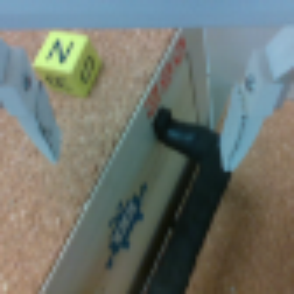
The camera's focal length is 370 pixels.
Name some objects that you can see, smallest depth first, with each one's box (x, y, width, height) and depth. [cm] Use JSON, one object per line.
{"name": "yellow letter cube", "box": [35, 32, 67, 66], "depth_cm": 27.0}
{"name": "black plastic handle", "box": [147, 108, 84, 186], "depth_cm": 32.9}
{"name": "cardboard box", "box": [42, 32, 168, 262], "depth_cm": 33.6}

